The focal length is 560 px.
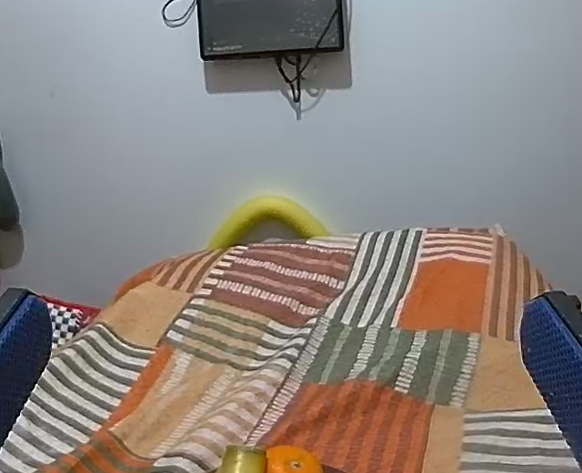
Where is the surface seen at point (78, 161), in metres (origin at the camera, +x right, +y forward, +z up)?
(-0.671, 1.678, 0.222)

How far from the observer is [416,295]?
0.803 metres

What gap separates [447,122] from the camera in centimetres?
149.6

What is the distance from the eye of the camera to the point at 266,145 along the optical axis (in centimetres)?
158.6

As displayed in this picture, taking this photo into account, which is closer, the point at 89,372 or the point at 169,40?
the point at 89,372

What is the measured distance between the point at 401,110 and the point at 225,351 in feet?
3.265

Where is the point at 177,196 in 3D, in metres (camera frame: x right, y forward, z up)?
(-0.341, 1.671, 0.118)

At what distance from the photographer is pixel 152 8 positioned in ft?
4.913

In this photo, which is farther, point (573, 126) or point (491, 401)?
point (573, 126)

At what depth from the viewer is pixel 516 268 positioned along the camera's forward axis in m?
0.844

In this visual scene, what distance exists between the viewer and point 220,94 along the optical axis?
155.4 centimetres

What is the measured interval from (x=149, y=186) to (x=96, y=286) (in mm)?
418

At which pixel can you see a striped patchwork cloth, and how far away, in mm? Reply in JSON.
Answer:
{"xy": [391, 358], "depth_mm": 670}

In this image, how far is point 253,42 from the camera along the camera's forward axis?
141.6 cm

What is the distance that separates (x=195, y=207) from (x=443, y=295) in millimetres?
1030

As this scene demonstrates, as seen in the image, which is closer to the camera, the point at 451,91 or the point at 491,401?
the point at 491,401

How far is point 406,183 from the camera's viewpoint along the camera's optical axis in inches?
61.72

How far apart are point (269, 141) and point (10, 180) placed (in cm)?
90.9
